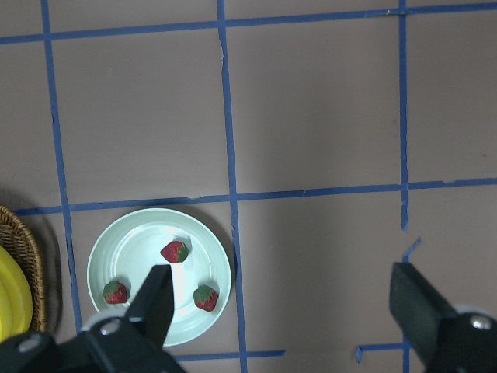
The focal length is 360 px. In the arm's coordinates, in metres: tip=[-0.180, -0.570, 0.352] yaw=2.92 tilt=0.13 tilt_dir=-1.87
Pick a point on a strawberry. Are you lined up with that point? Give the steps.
Strawberry: at (206, 297)
Spot straight below the gripper: (266, 194)
Offset right in the image ≈ -0.083 m
Offset up in the image ≈ -0.136 m
Image right, in the arm's axes = (cos(yaw), sin(yaw)) = (cos(2.92), sin(2.92)) = (-0.976, 0.220)
Image up, in the arm's axes = (-sin(yaw), cos(yaw)) = (-0.220, -0.976)
Move = offset right * image right + offset up * image up = -0.083 * (-0.976, 0.220) + (-0.136) * (-0.220, -0.976) = (0.111, 0.114) m
New position = tip + move = (-0.180, -0.570) + (0.111, 0.114) = (-0.069, -0.456) m
Length of the move = sqrt(0.111^2 + 0.114^2) = 0.159 m
Lined up (within 0.02 m)? 0.159 >= 0.02, so no
